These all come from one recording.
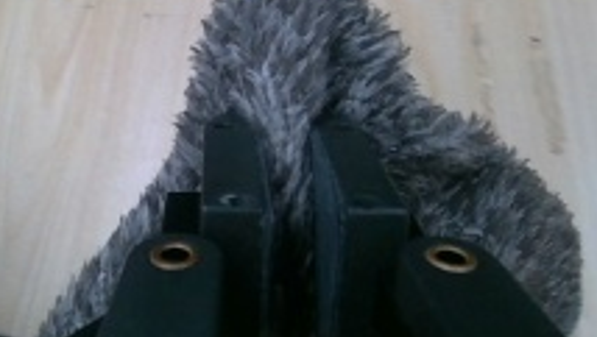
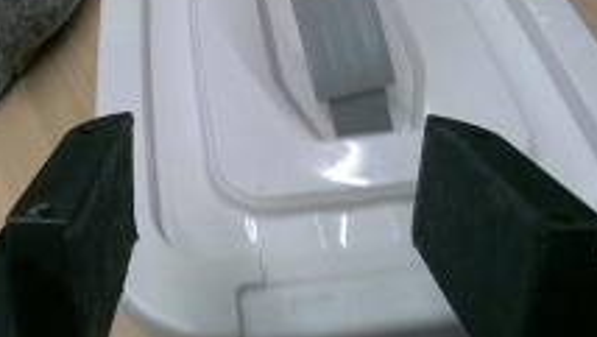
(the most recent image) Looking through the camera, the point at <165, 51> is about 0.215 m away.
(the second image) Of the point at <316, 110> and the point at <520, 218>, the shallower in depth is the point at <520, 218>.
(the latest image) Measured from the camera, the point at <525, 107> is 0.207 m away.
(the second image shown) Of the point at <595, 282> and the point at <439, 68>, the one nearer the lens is the point at <595, 282>.
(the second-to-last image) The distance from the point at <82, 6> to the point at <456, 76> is 0.183 m.
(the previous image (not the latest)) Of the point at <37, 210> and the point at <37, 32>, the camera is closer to the point at <37, 210>.
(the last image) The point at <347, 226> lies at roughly 0.177 m from the camera.
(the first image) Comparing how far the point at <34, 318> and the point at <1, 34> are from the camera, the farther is the point at <1, 34>.
